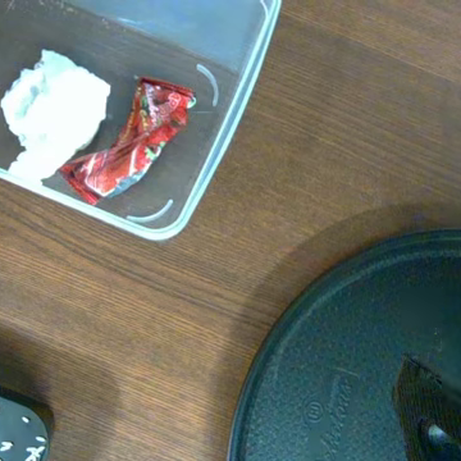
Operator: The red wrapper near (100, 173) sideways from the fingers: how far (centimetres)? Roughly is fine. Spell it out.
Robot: left: seven centimetres
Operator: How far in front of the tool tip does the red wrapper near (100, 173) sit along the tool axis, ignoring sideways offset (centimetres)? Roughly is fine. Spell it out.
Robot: twenty-one centimetres
